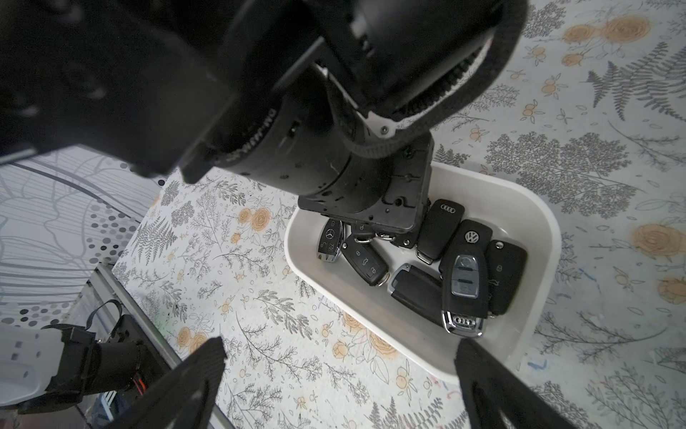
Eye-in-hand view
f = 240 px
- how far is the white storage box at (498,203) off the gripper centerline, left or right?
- Best guess: 15.3 cm to the right.
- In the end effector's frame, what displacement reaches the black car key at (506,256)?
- It's 16.0 cm to the right, 5.0 cm down and 12.9 cm forward in the gripper's frame.
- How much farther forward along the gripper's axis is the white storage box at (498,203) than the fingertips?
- 15.1 cm in the pointing direction.
